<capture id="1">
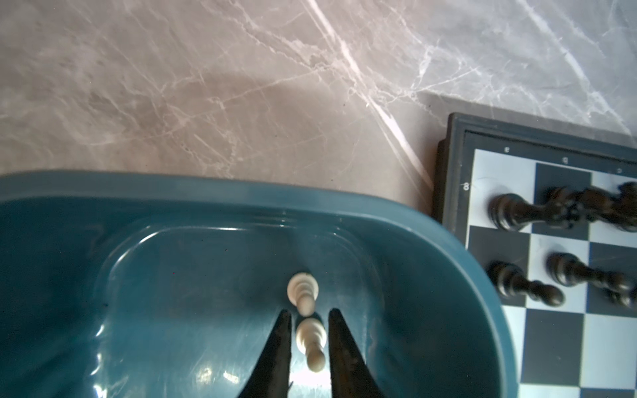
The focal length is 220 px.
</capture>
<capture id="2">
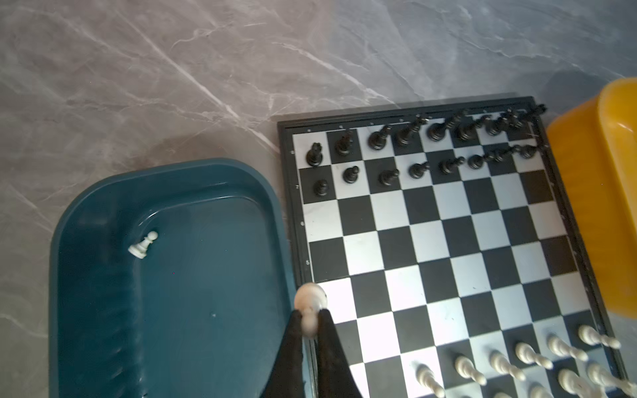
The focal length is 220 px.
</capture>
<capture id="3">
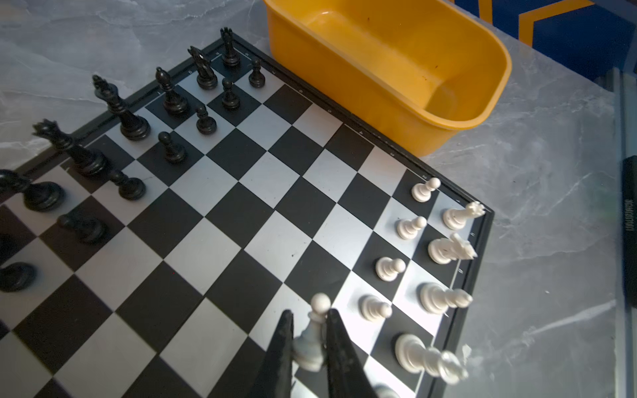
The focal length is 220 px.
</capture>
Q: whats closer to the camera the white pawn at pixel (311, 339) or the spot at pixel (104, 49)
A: The white pawn at pixel (311, 339).
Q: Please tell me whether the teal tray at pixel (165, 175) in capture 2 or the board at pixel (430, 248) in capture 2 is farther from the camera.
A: The board.
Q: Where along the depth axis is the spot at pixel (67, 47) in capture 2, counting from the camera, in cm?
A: 25.6cm.
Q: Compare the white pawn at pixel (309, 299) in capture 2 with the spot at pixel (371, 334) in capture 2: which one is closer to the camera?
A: The white pawn at pixel (309, 299) in capture 2.
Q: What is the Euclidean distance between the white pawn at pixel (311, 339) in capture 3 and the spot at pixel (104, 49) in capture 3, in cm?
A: 33.1cm.
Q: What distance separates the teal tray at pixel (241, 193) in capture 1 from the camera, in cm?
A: 5.3cm.
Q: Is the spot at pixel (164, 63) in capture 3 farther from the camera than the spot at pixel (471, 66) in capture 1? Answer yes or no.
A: Yes.
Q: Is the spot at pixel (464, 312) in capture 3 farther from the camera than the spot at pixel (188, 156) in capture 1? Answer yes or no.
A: Yes.
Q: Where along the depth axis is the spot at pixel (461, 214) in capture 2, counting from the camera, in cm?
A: 23.9cm.
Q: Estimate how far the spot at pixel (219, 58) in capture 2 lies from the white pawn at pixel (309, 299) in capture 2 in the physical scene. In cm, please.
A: 28.4cm.
